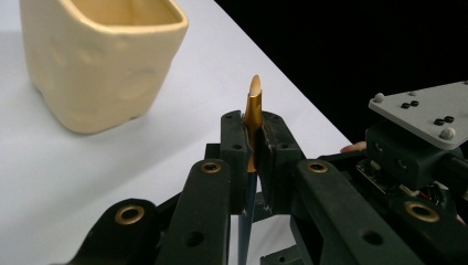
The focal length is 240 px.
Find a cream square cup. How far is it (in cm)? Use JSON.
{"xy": [103, 43], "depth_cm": 13.3}
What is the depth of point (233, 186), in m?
0.083
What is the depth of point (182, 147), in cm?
25.1
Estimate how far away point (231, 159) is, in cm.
8.1
